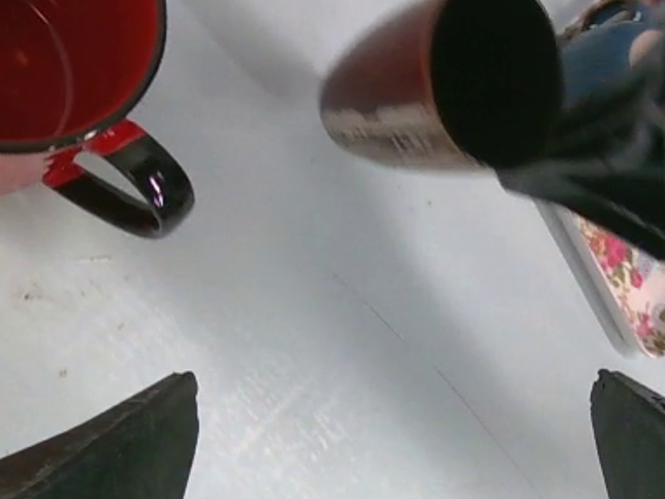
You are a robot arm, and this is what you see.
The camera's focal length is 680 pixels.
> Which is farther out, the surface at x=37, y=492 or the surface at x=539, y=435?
the surface at x=539, y=435
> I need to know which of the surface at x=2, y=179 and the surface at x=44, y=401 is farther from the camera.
the surface at x=44, y=401
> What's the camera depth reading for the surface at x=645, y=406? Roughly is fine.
0.11 meters
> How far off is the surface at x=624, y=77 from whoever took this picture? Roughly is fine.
0.22 meters
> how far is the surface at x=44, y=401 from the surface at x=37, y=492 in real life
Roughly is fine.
0.18 meters
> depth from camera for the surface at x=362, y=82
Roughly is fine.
0.24 meters
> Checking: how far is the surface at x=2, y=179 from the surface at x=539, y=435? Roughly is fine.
0.30 meters
